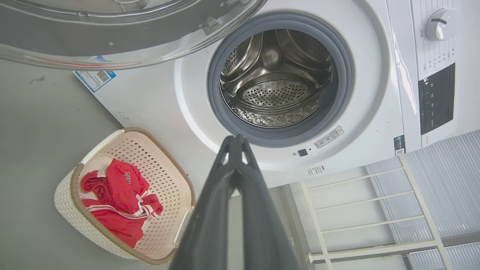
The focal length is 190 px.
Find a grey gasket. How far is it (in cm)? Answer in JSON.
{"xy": [281, 135], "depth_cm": 54.1}
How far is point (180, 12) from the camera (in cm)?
24.7
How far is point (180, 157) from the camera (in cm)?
60.7
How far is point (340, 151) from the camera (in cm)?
50.1
